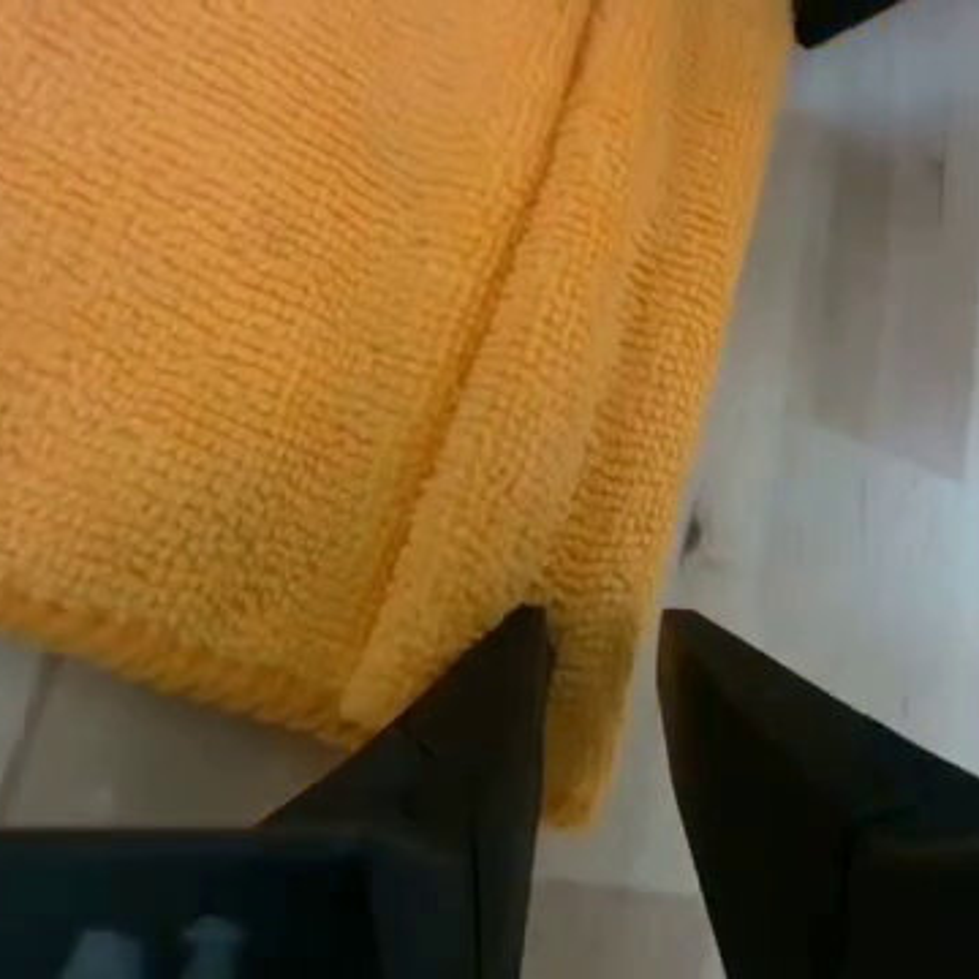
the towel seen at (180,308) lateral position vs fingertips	4.7 cm left
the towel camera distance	9.8 cm
